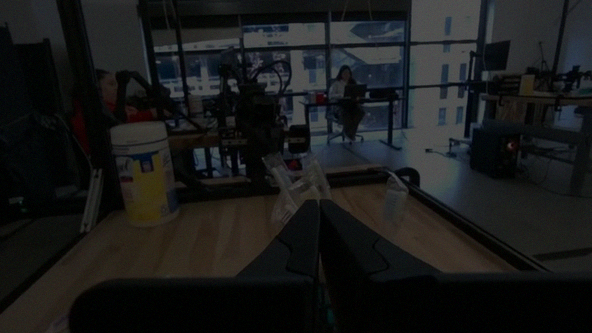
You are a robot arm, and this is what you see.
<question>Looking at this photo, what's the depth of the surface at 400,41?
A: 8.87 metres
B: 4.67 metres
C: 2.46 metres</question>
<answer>B: 4.67 metres</answer>
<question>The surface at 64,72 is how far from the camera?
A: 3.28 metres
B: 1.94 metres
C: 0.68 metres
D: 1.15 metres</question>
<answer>A: 3.28 metres</answer>
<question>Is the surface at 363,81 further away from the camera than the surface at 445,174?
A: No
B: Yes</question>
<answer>B: Yes</answer>
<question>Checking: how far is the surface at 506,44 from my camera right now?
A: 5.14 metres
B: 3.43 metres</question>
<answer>B: 3.43 metres</answer>
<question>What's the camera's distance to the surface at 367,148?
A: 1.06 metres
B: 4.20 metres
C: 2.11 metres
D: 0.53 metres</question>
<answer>B: 4.20 metres</answer>
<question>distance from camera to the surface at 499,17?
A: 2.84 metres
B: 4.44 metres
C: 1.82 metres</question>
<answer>B: 4.44 metres</answer>
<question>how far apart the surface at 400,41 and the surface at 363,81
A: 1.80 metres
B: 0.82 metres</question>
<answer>B: 0.82 metres</answer>
